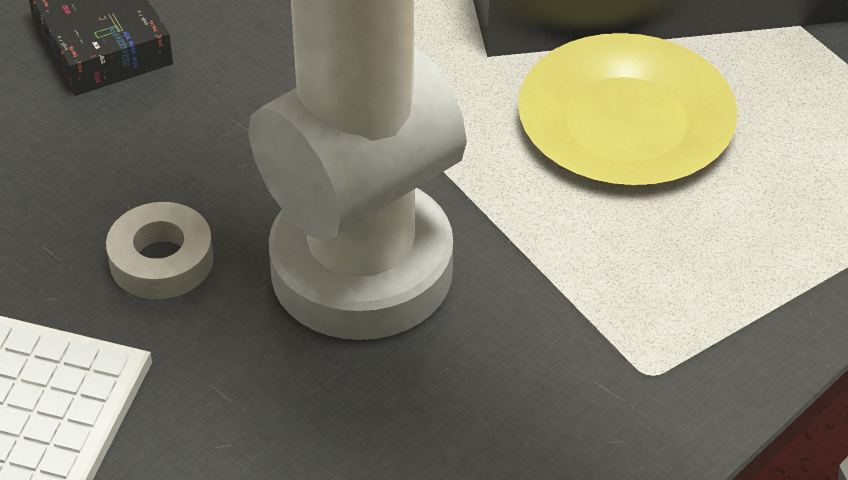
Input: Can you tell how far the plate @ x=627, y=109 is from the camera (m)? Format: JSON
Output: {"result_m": 1.32}
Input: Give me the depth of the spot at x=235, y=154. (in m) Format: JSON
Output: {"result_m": 1.30}
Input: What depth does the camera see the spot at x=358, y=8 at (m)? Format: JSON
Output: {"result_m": 1.03}
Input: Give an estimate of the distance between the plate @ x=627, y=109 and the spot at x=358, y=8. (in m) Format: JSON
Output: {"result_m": 0.34}
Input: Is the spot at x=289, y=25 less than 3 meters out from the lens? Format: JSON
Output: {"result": true}
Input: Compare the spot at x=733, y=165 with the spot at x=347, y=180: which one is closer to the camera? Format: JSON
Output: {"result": "spot at x=347, y=180"}
